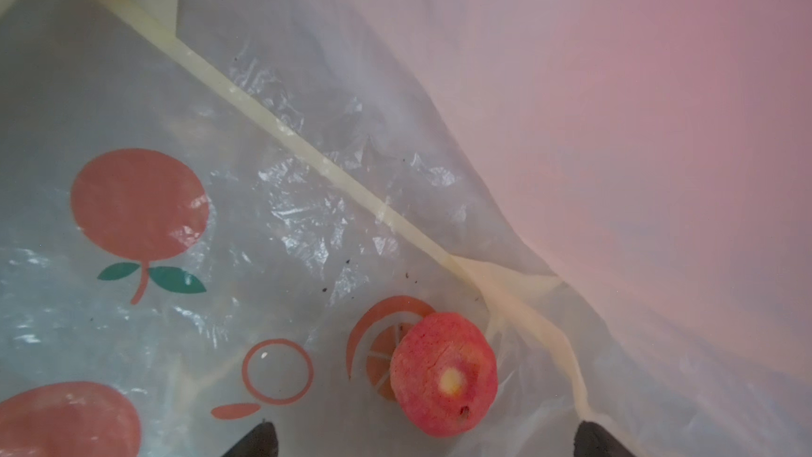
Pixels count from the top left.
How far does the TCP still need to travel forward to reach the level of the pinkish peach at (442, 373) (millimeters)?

62 millimeters.

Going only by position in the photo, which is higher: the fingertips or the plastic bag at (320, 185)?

The plastic bag at (320, 185).

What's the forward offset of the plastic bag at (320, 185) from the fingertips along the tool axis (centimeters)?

13.2 centimeters.

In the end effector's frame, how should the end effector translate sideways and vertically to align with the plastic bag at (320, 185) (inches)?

Left by 2.7 inches; up by 1.4 inches.

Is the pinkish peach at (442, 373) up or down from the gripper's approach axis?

Down.

